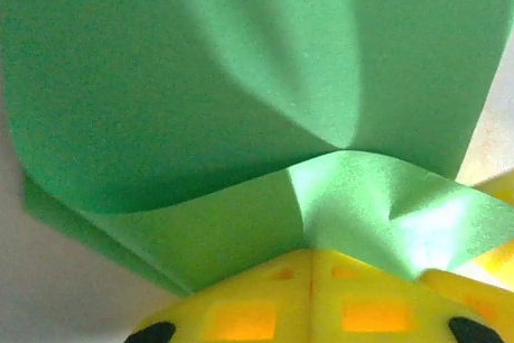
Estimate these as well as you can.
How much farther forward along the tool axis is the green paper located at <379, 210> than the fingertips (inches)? The gripper's remaining advance to be level with the green paper located at <379, 210> is 0.3 inches.
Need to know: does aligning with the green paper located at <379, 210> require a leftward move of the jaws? no
